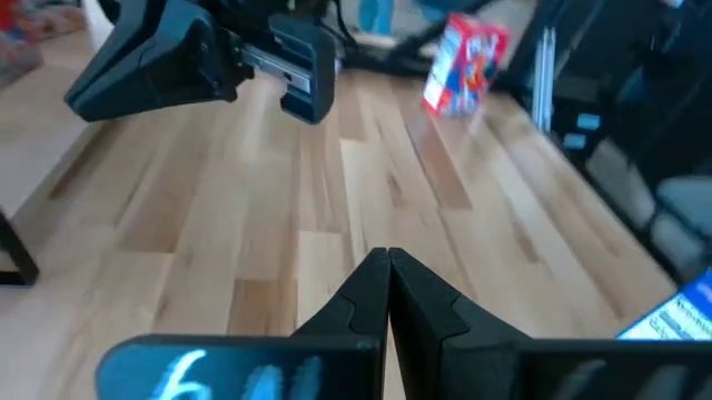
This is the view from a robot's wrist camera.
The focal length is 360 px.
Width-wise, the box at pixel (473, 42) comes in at 0.081 meters.
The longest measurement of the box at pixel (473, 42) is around 0.121 meters.
